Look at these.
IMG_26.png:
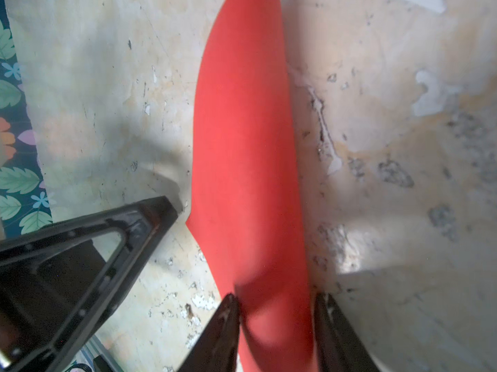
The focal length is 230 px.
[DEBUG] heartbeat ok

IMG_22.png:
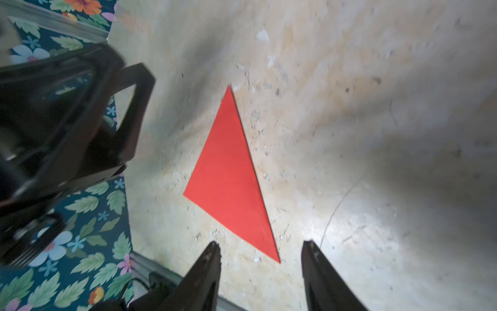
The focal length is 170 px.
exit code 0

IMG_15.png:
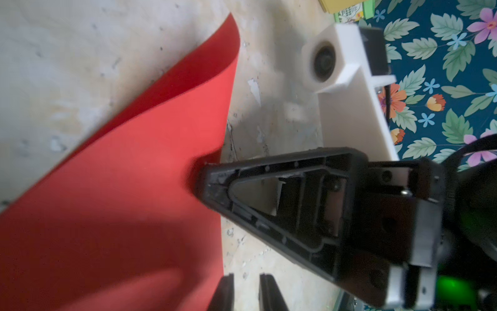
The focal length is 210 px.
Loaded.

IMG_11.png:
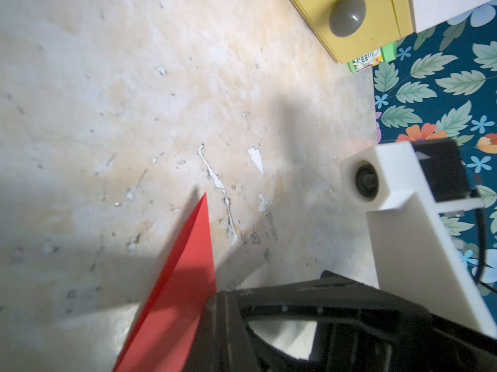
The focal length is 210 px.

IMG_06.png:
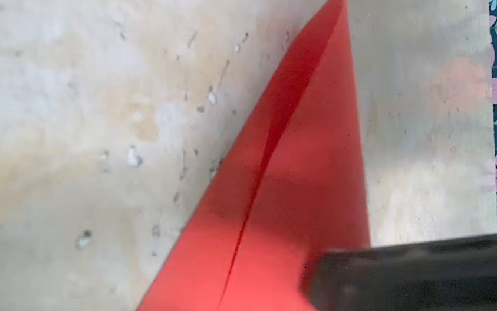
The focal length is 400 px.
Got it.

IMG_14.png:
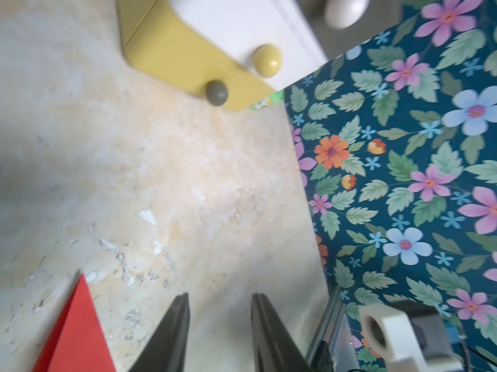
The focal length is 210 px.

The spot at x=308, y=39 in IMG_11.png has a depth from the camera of 229 millimeters.
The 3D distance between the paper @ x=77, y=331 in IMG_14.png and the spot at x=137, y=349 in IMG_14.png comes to 50 millimeters.
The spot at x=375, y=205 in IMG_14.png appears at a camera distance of 584 millimeters.
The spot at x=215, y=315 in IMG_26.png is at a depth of 86 millimeters.
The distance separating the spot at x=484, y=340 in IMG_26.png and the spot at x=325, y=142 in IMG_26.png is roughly 73 millimeters.
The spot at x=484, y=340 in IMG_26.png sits 62 millimeters from the camera.
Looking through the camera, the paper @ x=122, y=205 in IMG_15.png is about 76 millimeters away.
